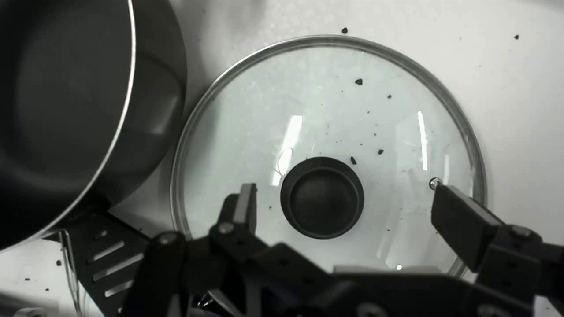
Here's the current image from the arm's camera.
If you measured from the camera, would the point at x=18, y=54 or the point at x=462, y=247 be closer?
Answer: The point at x=462, y=247.
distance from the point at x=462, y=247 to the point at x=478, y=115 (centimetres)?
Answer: Around 16 cm.
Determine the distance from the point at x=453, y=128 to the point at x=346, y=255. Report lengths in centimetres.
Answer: Around 13 cm.
